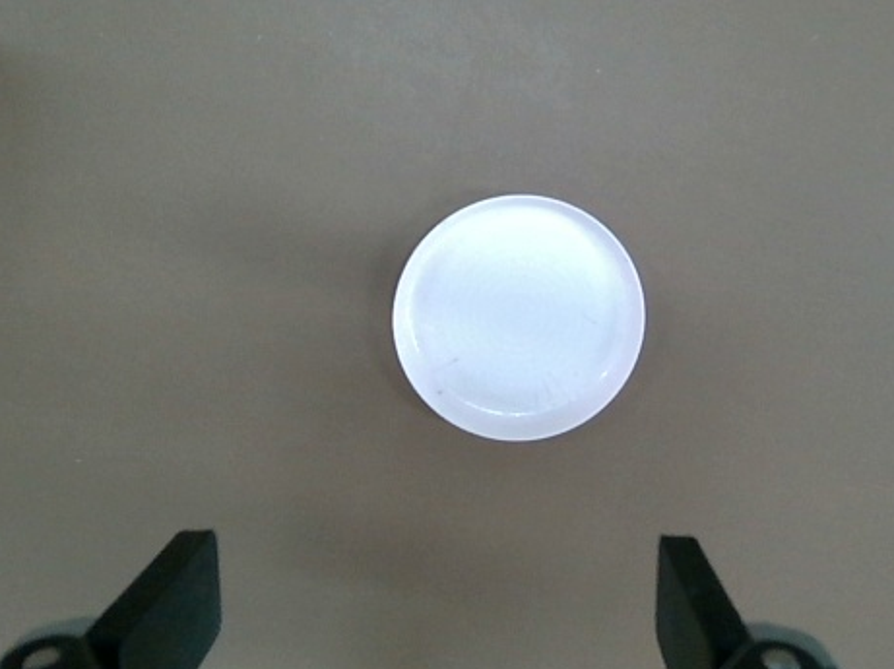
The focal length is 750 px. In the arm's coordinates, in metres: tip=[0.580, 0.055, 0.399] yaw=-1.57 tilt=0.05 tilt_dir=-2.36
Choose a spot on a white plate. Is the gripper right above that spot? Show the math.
White plate: pixel (518, 317)
Where the gripper would land: (455, 279)
Offset right in the image ≈ 0.046 m
Offset up in the image ≈ -0.031 m
Image right, in the arm's axes = (cos(yaw), sin(yaw)) = (cos(-1.57), sin(-1.57)) = (0.001, -1.000)
Image up, in the arm's axes = (-sin(yaw), cos(yaw)) = (1.000, 0.001)
Move = offset right × image right + offset up × image up = 0.046 × (0.001, -1.000) + (-0.031) × (1.000, 0.001) = (-0.031, -0.046) m
Goal = tip + move = (0.580, 0.055) + (-0.031, -0.046) = (0.549, 0.009) m
Distance to move = √((-0.031)² + (-0.046)²) = 0.055 m
Lined up (within 0.02 m)? 0.055 ≥ 0.02, so no
